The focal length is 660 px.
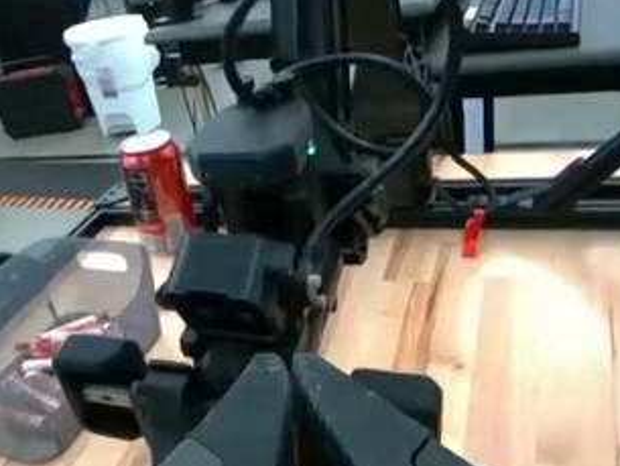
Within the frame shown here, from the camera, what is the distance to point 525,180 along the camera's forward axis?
0.70 metres

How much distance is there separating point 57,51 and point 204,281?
14.643 ft

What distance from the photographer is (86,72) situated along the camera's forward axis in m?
3.67

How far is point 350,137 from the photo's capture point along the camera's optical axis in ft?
1.31

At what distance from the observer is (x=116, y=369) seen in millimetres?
314

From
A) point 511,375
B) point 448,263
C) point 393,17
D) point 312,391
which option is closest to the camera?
point 312,391

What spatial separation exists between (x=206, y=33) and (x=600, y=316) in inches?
29.70

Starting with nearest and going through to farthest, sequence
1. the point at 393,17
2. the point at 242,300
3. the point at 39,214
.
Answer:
the point at 242,300 < the point at 393,17 < the point at 39,214

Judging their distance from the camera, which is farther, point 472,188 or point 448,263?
point 472,188

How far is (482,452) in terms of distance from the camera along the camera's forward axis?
0.43 meters

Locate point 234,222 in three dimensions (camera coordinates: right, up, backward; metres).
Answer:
(-0.040, 0.005, -0.341)

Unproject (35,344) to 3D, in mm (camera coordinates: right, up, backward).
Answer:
(-245, -100, -559)

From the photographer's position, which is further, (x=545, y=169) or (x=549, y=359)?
(x=545, y=169)

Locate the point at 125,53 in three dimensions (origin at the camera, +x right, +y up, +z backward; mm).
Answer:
(-1031, 990, -3599)

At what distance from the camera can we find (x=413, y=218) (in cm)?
69.0

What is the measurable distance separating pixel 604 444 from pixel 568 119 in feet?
7.62

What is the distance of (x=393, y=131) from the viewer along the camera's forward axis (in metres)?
0.62

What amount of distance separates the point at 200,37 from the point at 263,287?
2.830ft

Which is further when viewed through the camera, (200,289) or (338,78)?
(338,78)

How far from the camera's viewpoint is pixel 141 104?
12.405 feet

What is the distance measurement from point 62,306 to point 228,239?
40.2cm

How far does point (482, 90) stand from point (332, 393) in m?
0.91

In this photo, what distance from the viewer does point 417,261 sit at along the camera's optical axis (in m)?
0.64
